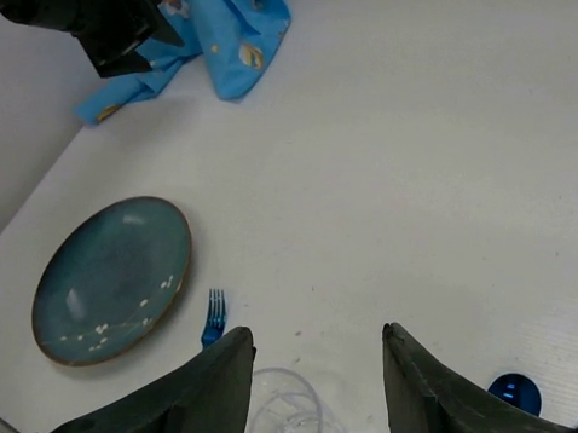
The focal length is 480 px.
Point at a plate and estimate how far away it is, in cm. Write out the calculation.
Position in the image: (115, 277)
Opposite edges: (42, 351), (181, 212)
Size in pixels = √((181 - 42)² + (351 - 212)²) = 197 px
True size ≈ 21.2 cm
Depth = focal length × true size / size in pixels = 480 × 21.2 / 197 = 51.7 cm
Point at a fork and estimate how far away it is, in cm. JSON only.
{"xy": [217, 304], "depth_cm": 49.8}
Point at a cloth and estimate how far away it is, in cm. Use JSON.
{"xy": [232, 21], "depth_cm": 66.7}
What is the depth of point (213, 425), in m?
0.10
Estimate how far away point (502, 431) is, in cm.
6.8
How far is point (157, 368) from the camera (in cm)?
49.0
